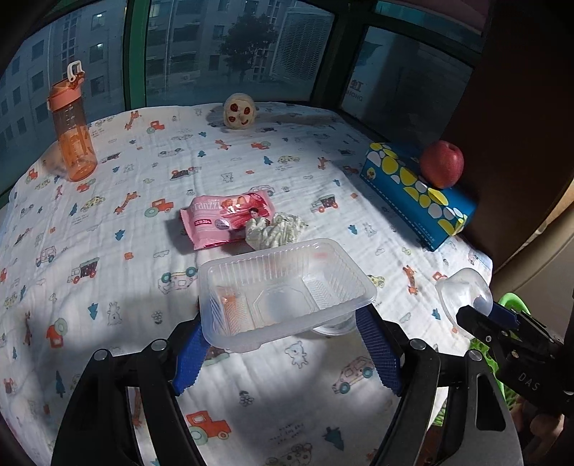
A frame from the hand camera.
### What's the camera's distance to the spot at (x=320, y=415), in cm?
16.1 centimetres.

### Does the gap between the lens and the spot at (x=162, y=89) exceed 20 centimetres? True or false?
True.

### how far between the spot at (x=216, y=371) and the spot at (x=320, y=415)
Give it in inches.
4.2 inches.

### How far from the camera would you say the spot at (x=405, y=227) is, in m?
0.357 metres.

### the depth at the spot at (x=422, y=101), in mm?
638 millimetres.

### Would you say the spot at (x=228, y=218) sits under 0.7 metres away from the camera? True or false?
True.

